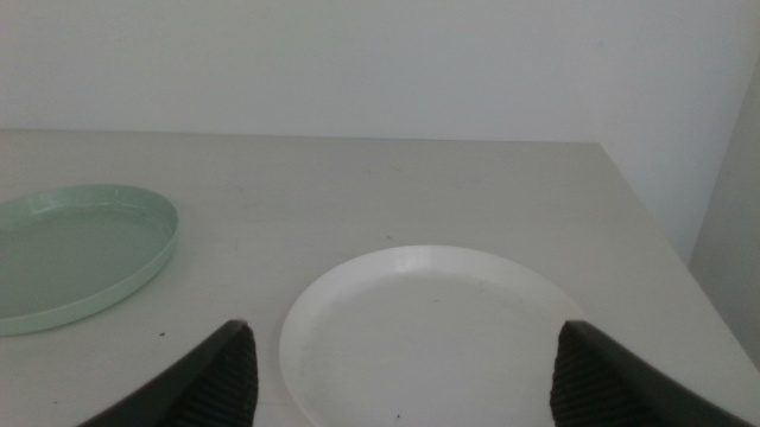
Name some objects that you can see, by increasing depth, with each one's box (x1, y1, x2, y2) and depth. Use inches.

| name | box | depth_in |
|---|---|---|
| white plate | [280, 246, 583, 427] | 13.4 |
| green plate | [0, 185, 178, 336] | 17.0 |

